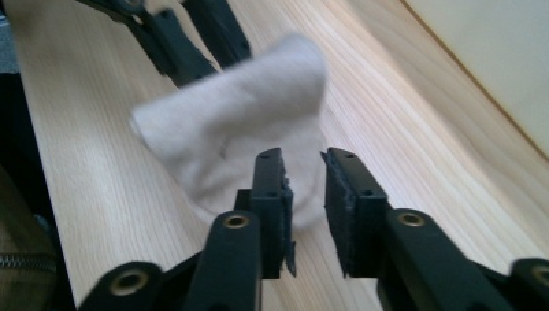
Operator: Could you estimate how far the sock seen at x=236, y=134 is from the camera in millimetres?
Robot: 123 millimeters.
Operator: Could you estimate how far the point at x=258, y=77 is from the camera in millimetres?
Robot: 119 millimeters.
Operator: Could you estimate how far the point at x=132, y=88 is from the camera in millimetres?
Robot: 183 millimeters.
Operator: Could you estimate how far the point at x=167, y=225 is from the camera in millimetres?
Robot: 150 millimeters.
